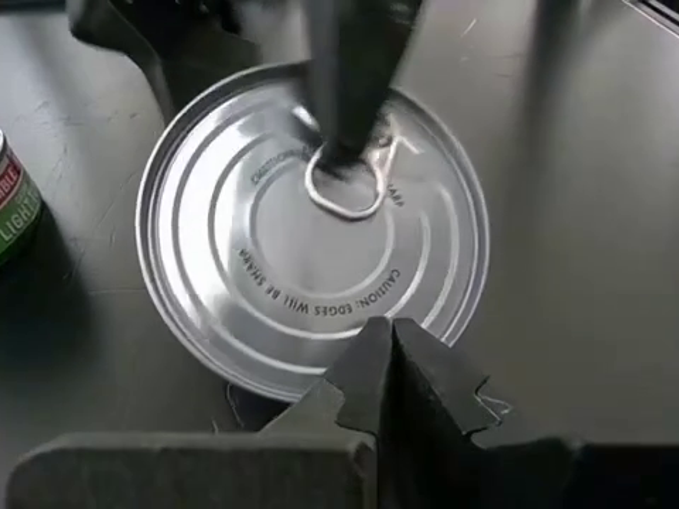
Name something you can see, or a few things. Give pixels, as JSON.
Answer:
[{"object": "pull ring", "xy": [348, 191]}]

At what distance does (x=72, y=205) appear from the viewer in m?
0.203

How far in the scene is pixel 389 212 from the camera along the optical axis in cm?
11.9

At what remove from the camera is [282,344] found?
10.8cm

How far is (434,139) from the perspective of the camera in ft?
0.407

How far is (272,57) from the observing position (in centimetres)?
29.8

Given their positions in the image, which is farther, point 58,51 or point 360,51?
point 58,51

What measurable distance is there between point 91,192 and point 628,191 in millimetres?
233

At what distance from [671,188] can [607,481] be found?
19.5 centimetres

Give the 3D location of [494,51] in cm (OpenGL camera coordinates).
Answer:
(9.6, 12.6, -28.2)

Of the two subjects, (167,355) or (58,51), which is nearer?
(167,355)

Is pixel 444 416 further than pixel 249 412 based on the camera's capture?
No

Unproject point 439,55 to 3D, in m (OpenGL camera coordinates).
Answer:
(0.062, 0.123, -0.282)

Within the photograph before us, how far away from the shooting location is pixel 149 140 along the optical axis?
23.6 cm

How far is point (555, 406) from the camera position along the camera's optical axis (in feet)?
0.412

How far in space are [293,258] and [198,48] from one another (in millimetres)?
105

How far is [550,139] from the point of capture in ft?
0.701

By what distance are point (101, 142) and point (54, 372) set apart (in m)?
0.138
